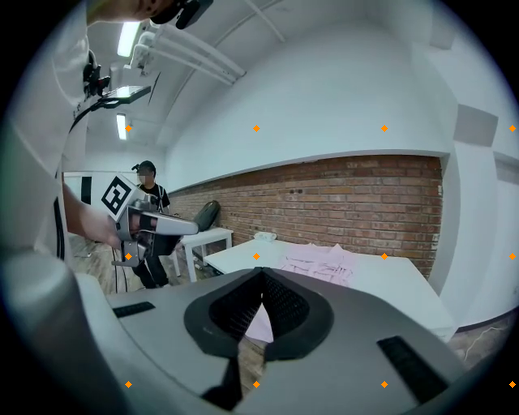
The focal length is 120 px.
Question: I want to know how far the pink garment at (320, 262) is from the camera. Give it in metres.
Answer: 0.611 m

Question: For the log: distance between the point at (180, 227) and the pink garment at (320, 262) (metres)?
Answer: 0.678 m

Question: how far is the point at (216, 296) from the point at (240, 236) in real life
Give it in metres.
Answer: 1.384 m

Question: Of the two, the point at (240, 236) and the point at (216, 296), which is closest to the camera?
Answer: the point at (216, 296)

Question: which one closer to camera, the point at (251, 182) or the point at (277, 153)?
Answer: the point at (277, 153)

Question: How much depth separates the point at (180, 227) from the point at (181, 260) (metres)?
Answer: 1.836 m

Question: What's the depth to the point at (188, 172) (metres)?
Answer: 1.976 m

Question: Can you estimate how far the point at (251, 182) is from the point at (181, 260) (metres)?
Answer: 2.068 m

